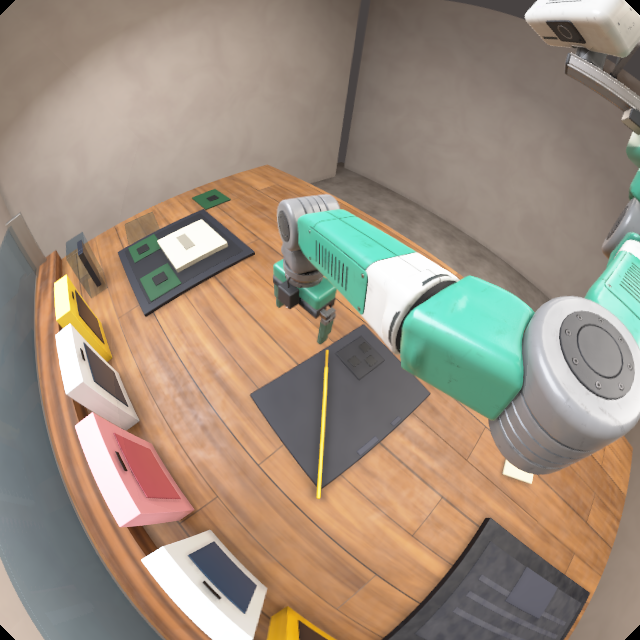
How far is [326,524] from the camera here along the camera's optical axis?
45.0cm

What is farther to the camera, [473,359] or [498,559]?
[498,559]

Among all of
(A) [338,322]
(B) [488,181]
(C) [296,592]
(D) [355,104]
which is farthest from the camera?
(D) [355,104]

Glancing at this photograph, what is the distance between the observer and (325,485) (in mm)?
499

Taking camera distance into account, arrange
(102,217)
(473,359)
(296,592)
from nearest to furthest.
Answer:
(473,359) → (296,592) → (102,217)

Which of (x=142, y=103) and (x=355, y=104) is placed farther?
(x=355, y=104)

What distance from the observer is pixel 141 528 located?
0.365m

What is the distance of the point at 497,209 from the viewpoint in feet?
7.293

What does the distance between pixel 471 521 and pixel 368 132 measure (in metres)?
3.729

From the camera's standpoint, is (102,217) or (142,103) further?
(102,217)

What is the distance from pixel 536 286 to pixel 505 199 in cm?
102.6

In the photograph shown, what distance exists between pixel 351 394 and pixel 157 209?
1255mm

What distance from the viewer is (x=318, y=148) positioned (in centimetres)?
263.3

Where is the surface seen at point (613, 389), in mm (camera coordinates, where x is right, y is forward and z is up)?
(151, 73, -36)

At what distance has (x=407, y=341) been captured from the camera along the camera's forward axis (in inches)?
6.70

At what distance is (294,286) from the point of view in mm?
425

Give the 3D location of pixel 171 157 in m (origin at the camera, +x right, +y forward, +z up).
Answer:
(-1.178, 1.609, 1.289)

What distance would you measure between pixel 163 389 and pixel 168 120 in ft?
6.493

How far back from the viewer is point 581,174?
4.291ft

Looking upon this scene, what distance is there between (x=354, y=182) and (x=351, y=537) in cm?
350.6

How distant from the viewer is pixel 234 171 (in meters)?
2.140

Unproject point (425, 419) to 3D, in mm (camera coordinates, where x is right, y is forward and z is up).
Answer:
(270, 614, -255)

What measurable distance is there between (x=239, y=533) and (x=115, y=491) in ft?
0.953
